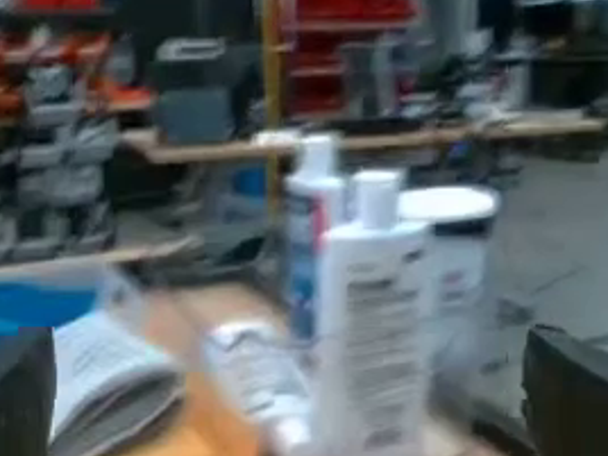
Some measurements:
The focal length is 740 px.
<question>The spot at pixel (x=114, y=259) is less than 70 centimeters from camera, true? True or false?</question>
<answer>false</answer>
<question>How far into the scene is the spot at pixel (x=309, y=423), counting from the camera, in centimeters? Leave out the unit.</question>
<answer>45</answer>
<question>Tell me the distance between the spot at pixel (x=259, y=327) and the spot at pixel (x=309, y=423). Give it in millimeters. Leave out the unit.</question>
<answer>148</answer>
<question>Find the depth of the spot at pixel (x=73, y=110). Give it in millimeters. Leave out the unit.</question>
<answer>2600</answer>
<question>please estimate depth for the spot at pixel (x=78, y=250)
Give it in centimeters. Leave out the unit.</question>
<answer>268</answer>
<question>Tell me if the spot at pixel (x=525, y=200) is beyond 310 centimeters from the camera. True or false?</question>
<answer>true</answer>
